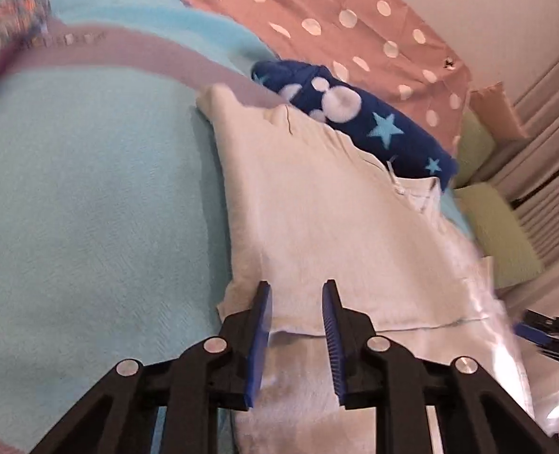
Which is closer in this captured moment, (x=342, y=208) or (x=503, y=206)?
(x=342, y=208)

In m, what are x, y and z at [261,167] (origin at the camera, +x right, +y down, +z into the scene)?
(-0.011, -0.037, 0.177)

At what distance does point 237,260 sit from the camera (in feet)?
0.431

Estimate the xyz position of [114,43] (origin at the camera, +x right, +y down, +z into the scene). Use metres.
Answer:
(-0.174, -0.184, 0.220)

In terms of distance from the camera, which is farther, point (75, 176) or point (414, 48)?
point (414, 48)

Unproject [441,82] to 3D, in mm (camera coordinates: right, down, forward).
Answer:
(652, -588, 945)

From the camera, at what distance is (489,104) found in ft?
3.378

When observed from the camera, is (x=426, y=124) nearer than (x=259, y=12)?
No

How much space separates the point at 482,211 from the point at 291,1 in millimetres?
1124

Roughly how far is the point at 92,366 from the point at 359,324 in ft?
0.306

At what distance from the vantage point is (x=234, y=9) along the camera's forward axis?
1.734 ft

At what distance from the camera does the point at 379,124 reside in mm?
404

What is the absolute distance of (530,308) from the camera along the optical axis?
2.998 feet

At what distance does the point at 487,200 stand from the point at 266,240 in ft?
4.418

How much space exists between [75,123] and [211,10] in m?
0.522

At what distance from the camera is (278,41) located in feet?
1.817

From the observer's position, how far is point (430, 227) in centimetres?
32.5

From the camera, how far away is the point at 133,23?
0.300 m

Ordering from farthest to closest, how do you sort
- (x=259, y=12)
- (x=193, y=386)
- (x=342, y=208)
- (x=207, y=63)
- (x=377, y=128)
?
1. (x=259, y=12)
2. (x=377, y=128)
3. (x=207, y=63)
4. (x=342, y=208)
5. (x=193, y=386)

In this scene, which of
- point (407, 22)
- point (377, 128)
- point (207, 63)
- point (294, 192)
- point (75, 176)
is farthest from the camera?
point (407, 22)

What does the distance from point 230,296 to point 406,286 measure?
6.09 inches

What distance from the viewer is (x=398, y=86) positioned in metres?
0.861

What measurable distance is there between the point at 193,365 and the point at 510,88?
6.151 ft
